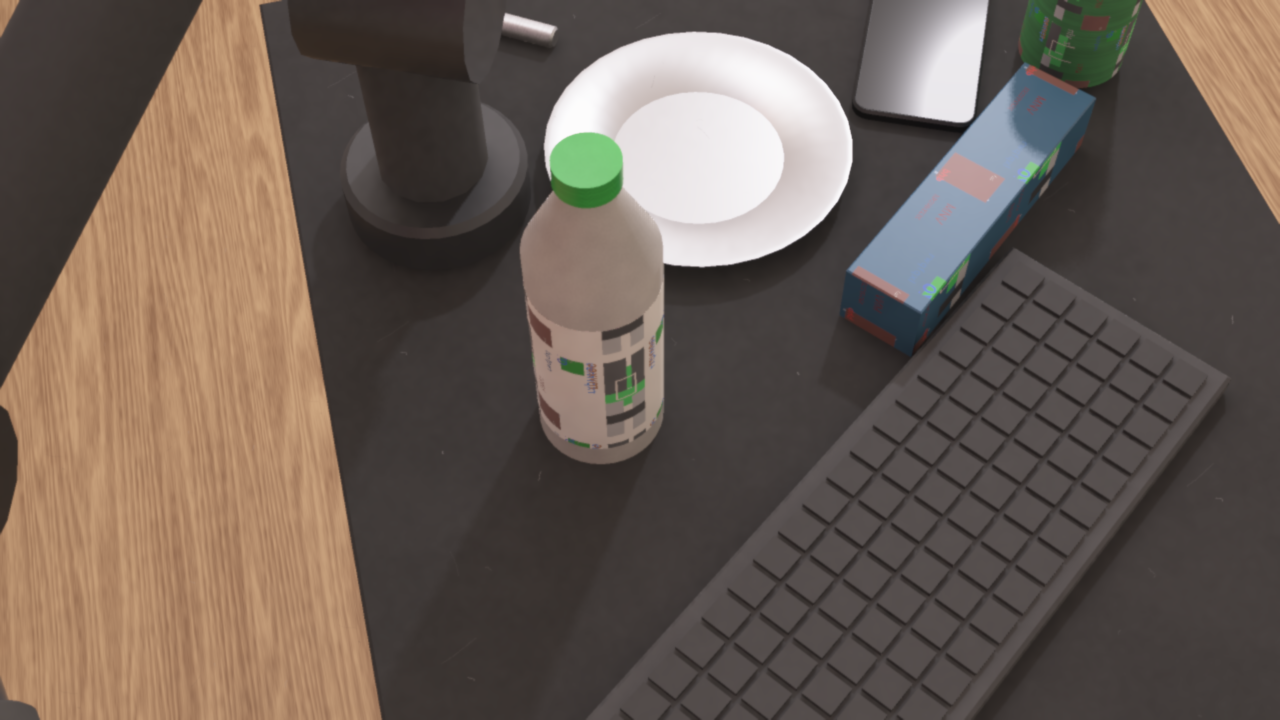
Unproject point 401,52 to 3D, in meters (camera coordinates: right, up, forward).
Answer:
(-0.109, 0.141, 0.739)

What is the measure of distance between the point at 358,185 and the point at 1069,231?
0.383 metres

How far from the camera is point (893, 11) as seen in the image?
0.957 metres

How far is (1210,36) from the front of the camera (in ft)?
6.386

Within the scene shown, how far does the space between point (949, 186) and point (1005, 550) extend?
201mm

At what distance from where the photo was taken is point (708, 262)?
848mm

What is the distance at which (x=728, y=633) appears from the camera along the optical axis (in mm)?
730

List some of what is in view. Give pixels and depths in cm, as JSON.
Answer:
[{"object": "bottle", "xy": [595, 306], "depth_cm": 68.6}, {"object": "keyboard", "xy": [937, 519], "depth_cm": 76.0}]

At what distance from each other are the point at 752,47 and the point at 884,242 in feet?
0.574

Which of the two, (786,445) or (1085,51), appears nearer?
(786,445)

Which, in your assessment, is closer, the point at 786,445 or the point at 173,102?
the point at 786,445

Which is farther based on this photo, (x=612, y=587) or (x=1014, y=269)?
(x=1014, y=269)

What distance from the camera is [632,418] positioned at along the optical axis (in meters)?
0.771

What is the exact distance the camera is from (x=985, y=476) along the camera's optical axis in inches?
30.42

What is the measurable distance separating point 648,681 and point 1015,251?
308mm

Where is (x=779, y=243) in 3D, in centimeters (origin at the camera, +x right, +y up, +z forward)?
(7.4, 6.2, 85.4)

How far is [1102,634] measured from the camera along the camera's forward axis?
745mm

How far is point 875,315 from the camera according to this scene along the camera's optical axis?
824 mm
